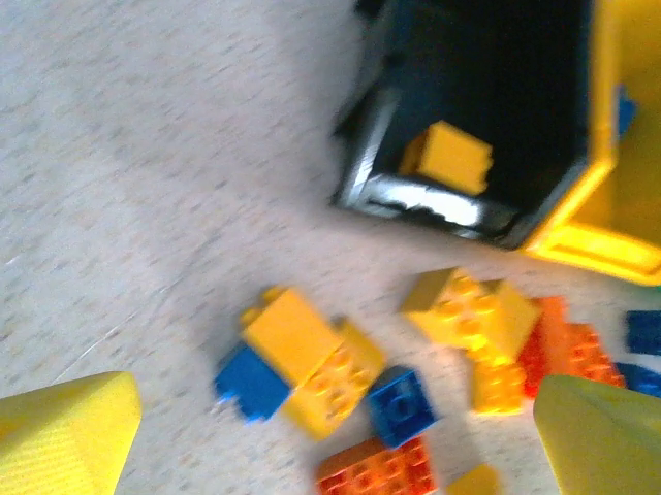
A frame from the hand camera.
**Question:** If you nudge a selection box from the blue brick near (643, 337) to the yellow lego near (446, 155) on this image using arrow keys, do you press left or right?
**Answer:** left

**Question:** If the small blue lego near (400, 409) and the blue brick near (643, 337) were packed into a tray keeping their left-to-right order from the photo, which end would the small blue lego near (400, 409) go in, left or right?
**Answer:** left

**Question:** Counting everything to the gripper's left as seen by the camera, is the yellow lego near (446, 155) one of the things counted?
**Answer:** no

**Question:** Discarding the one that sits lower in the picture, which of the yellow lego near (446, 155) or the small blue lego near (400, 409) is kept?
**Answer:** the yellow lego

